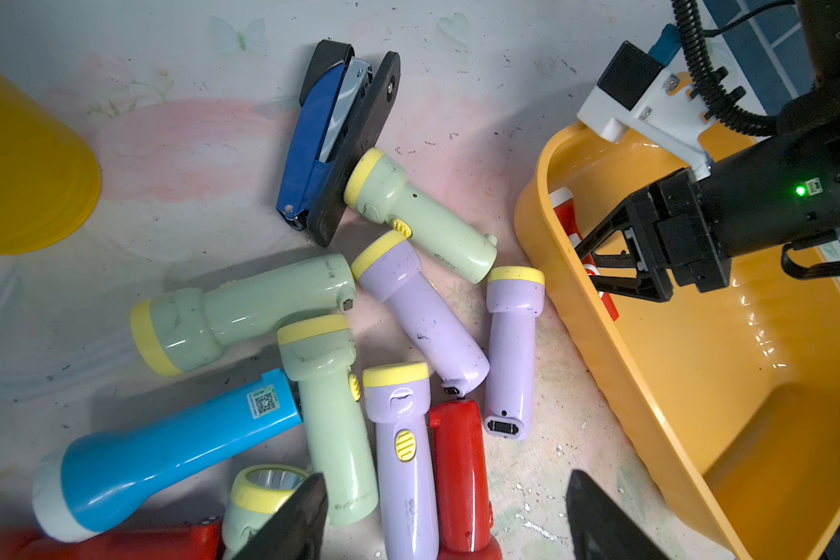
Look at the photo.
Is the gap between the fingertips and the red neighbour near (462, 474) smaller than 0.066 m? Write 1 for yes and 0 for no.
0
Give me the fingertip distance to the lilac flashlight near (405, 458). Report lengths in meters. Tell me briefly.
I estimate 0.121 m.
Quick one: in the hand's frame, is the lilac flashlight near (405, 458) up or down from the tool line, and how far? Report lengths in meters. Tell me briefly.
It's 0.091 m down.
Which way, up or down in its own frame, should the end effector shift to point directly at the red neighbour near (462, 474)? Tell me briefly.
Move the gripper down.
